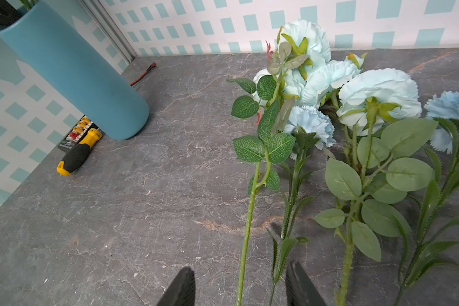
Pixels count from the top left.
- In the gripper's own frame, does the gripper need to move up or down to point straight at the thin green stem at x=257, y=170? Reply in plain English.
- To aim directly at the thin green stem at x=257, y=170, the end effector must shift, in its own frame, down.
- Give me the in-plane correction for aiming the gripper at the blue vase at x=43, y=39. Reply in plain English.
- Before approaching the blue vase, the arm must first move 27.5 cm to the left and 9.9 cm up.
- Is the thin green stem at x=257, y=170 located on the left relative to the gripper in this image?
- No
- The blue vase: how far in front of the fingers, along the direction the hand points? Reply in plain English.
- Moving straight along its axis, the tool tip reaches the level of the blue vase after 27.6 cm.
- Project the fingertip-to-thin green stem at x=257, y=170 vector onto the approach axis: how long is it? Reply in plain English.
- Along the gripper's pointing direction, the thin green stem at x=257, y=170 lies ahead of the fingertips by 15.7 cm.
